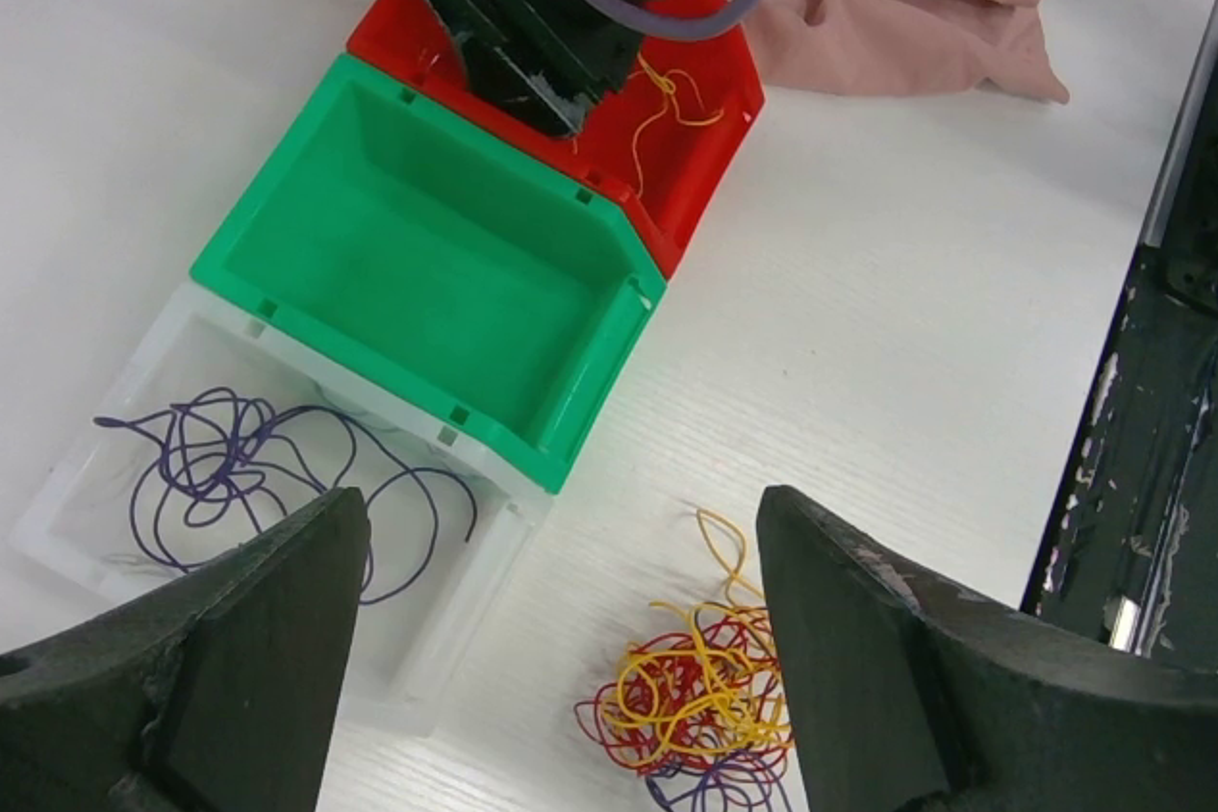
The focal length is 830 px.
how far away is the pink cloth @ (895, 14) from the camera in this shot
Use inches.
18.2 inches
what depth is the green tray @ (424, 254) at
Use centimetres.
42.9 centimetres
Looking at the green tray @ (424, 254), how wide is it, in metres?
0.119 metres
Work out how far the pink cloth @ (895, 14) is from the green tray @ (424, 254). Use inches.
11.7 inches
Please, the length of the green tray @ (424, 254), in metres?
0.181 metres
